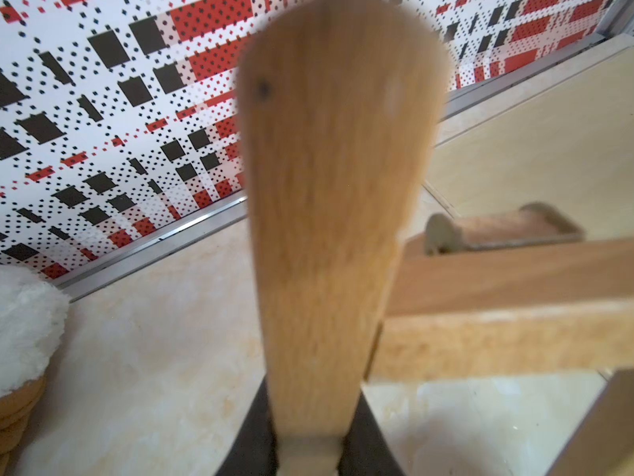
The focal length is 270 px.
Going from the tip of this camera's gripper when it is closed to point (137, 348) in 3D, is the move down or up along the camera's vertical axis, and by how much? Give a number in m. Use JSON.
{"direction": "down", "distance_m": 0.051}

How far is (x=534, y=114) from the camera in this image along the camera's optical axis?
15.19 inches

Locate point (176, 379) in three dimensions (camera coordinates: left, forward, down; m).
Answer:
(0.129, 0.240, 0.121)

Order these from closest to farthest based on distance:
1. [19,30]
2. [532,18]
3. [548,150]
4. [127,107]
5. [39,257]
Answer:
1. [19,30]
2. [127,107]
3. [39,257]
4. [548,150]
5. [532,18]

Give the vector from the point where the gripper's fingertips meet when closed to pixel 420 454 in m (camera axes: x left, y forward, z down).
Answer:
(-0.083, 0.115, 0.107)

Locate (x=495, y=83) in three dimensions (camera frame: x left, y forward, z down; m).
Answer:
(-0.281, 0.433, -0.228)

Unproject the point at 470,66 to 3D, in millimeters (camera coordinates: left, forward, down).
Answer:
(-247, 441, -260)

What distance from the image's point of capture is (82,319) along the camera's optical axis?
0.268 meters

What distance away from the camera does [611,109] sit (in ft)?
1.257

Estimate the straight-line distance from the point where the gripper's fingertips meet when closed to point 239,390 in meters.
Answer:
0.172

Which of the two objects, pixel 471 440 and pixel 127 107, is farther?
pixel 127 107

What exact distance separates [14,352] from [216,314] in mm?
144

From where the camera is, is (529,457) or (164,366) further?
(164,366)

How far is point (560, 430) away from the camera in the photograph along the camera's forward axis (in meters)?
0.215

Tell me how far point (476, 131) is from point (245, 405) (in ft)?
1.362

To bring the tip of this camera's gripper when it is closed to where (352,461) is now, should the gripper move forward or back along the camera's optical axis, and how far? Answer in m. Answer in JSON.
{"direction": "back", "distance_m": 0.035}

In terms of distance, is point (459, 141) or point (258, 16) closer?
point (258, 16)

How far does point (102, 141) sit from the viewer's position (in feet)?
0.798

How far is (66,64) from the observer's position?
0.192 m

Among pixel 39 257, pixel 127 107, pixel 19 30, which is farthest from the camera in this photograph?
pixel 39 257

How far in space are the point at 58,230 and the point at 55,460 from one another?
0.205 m

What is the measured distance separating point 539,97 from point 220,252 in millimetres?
491

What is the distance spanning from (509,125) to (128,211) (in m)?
0.510

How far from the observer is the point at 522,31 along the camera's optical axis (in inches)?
17.03

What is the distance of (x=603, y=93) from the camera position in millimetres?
399

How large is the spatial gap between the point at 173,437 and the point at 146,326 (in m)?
0.099

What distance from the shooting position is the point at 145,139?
0.264 meters
